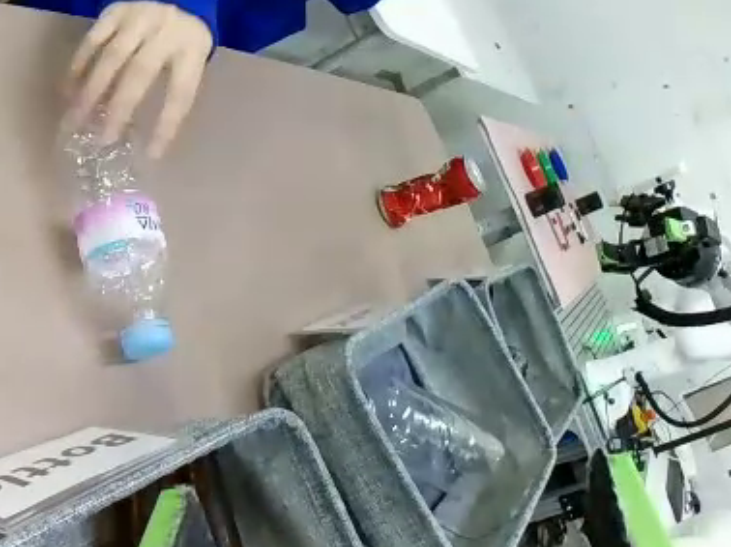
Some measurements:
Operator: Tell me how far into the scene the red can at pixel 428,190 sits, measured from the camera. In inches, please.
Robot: That's 32.5 in.
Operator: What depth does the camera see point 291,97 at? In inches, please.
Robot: I'd estimate 30.2 in.
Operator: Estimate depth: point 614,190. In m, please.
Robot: Around 3.222 m.
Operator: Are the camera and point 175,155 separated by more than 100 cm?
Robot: No.
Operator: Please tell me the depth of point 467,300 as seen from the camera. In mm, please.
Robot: I'd say 724 mm.
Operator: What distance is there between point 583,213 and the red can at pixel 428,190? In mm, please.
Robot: My estimate is 2045 mm.
